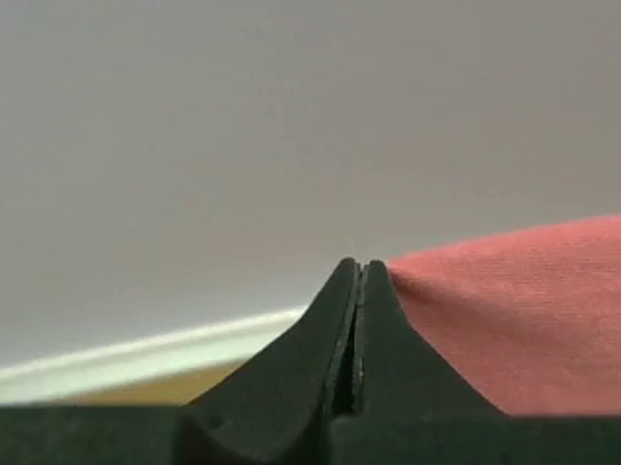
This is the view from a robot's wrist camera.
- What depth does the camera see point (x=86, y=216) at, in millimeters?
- 544mm
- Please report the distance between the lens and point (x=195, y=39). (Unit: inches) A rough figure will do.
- 18in
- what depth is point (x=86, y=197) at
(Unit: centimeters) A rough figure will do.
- 53cm
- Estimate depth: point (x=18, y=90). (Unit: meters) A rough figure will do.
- 0.46m
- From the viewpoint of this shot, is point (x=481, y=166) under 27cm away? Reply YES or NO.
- NO
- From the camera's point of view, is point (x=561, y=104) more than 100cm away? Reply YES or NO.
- NO
